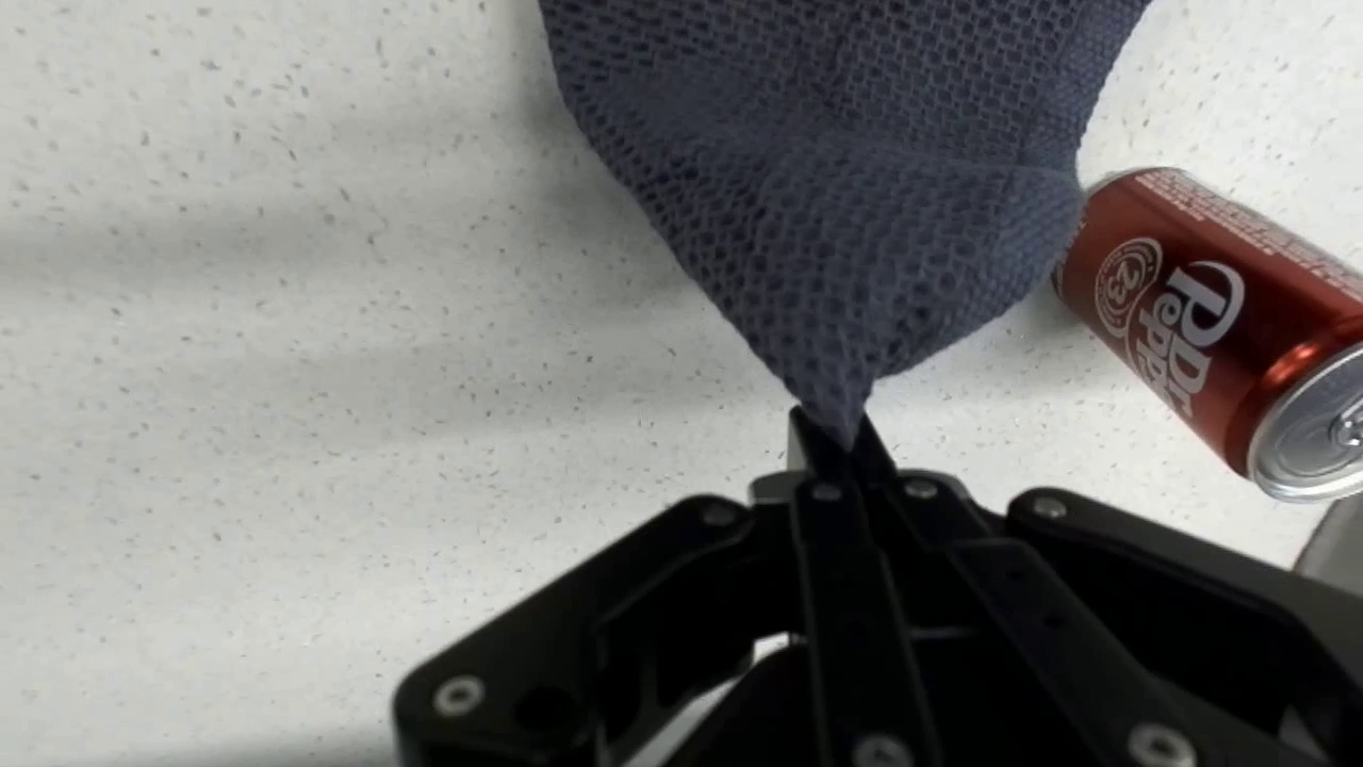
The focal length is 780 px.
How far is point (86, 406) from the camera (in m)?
0.266
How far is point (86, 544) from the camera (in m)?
0.303
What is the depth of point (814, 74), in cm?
21.3
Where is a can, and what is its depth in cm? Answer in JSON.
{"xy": [1218, 302], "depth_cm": 20.7}
